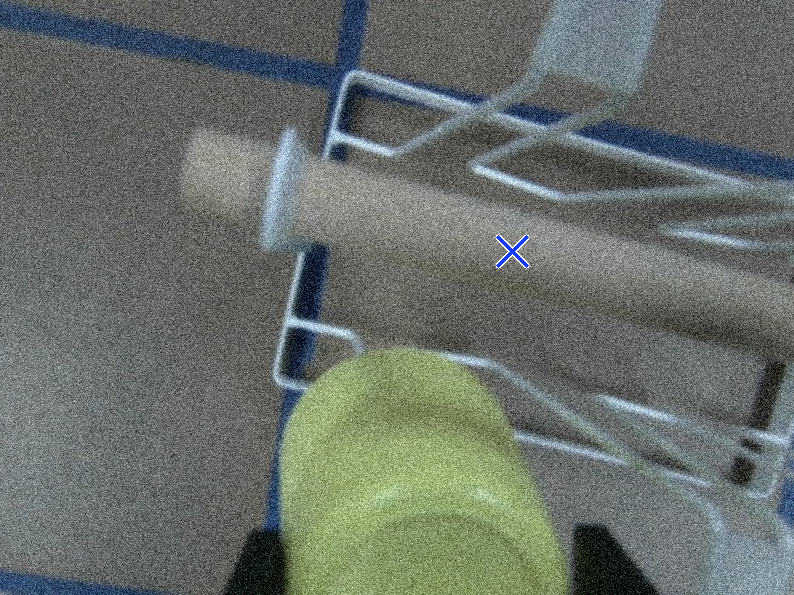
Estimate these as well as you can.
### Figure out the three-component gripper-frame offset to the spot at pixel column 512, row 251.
Move 0.010 m to the right, 0.076 m up and 0.052 m back.

